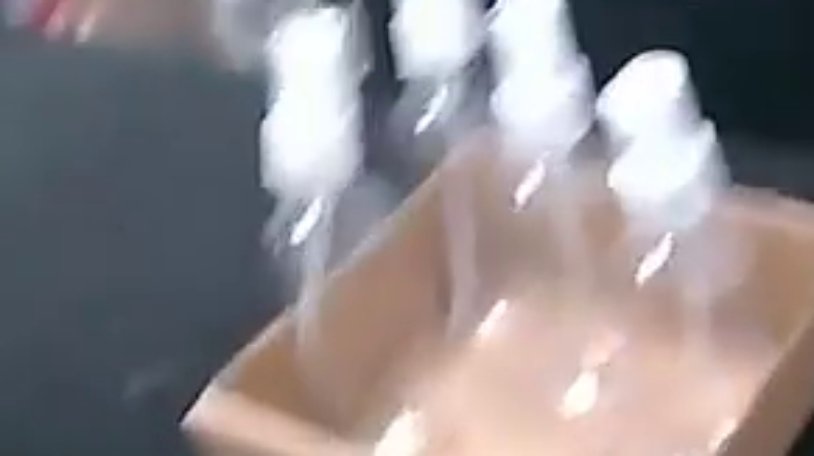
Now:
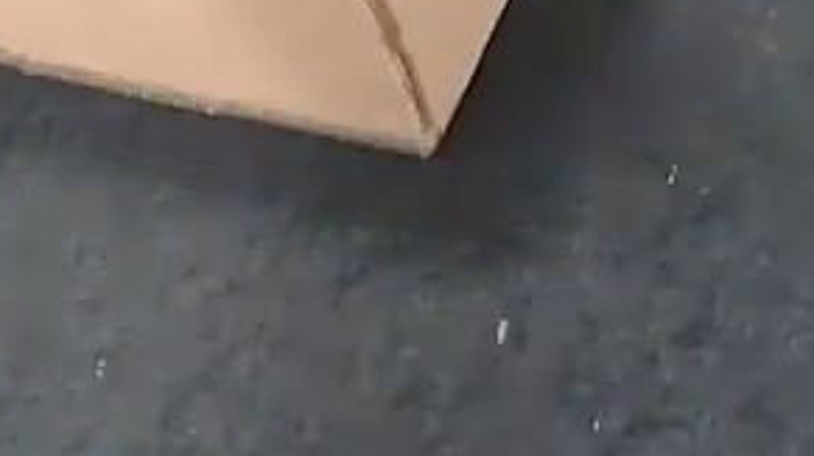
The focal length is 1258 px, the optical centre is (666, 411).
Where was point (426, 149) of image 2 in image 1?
out of view
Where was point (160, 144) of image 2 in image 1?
out of view
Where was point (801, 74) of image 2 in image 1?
out of view
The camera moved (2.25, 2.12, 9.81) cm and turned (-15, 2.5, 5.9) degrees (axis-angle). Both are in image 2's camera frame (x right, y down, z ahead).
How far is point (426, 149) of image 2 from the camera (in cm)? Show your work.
Match in image 1: out of view, so can't triangulate
Depth by eye ≈ 25.2 cm
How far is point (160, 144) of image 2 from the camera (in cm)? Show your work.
Match in image 1: out of view, so can't triangulate
Depth by eye ≈ 26.3 cm
